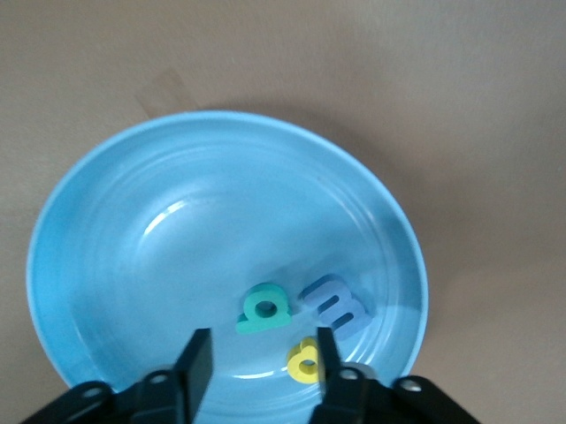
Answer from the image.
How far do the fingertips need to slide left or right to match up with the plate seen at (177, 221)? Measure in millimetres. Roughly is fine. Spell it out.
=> Left by forty-five millimetres.
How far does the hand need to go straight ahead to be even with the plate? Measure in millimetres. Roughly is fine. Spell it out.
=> Sixteen millimetres.
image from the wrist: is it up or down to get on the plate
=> Up.
